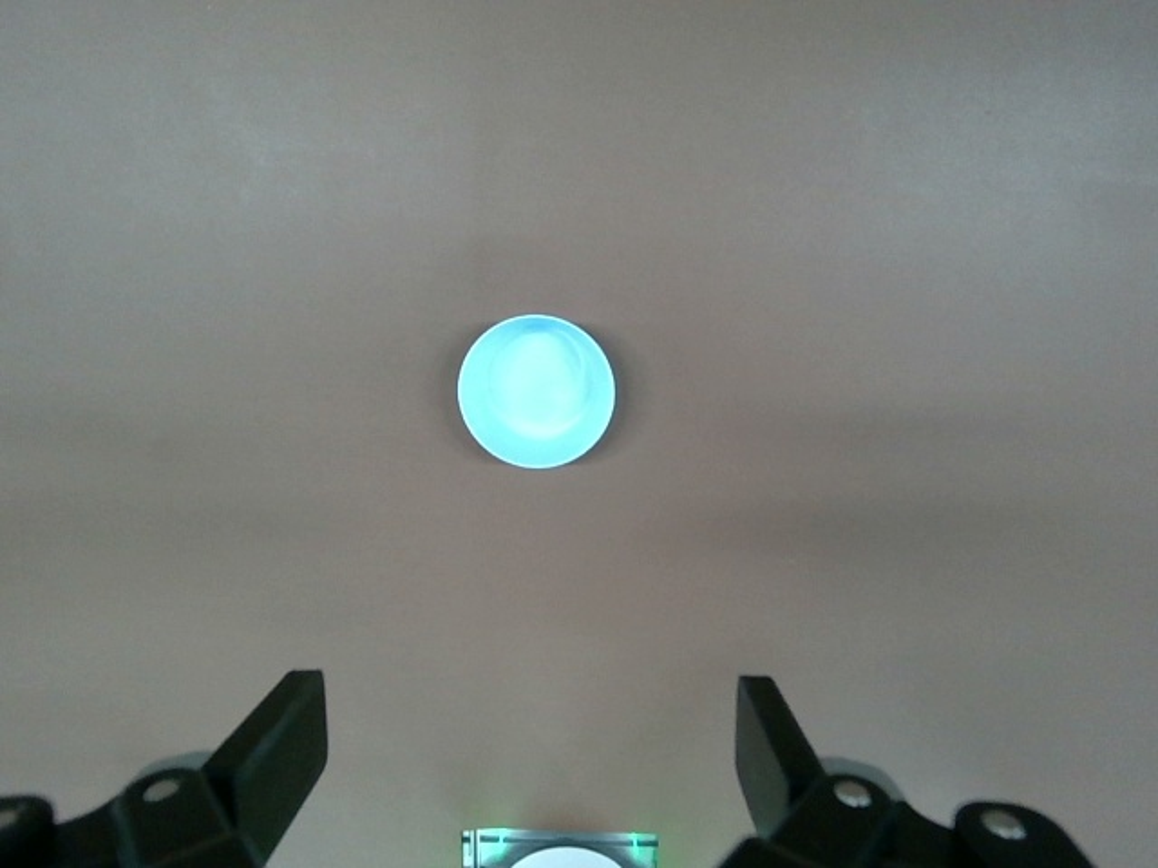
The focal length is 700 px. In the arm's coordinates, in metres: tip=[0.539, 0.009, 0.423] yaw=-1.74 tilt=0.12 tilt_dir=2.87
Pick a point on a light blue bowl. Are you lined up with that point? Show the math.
Light blue bowl: at (536, 384)
Spot straight below the gripper: (571, 388)
Gap right in the image: about -0.029 m
Gap up in the image: about 0.004 m
Image right, in the arm's axes = (cos(yaw), sin(yaw)) = (cos(-1.74), sin(-1.74)) = (-0.168, -0.986)
Image up, in the arm's axes = (-sin(yaw), cos(yaw)) = (0.986, -0.168)
Move = gap right * image right + gap up * image up = -0.029 * (-0.168, -0.986) + 0.004 * (0.986, -0.168) = (0.009, 0.028) m
New position = tip + move = (0.539, 0.009) + (0.009, 0.028) = (0.548, 0.037) m
Length of the move = sqrt(0.009^2 + 0.028^2) = 0.029 m
Lined up (within 0.02 m)? 0.029 >= 0.02, so no
